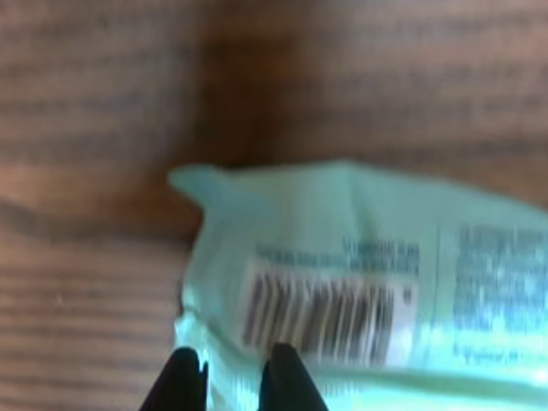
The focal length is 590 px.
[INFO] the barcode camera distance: 9.6 cm
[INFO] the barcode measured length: 2.3 cm
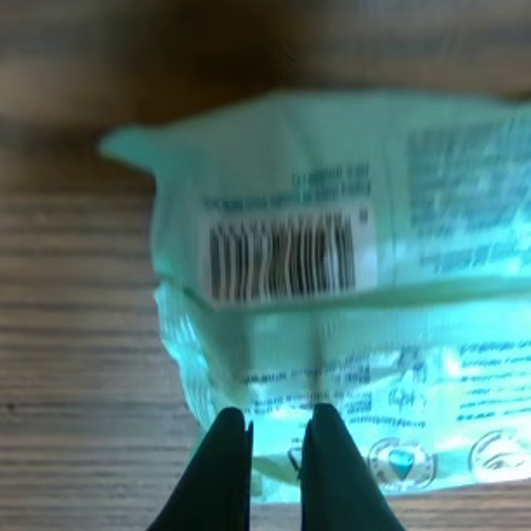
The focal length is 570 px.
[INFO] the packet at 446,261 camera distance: 8.9 cm
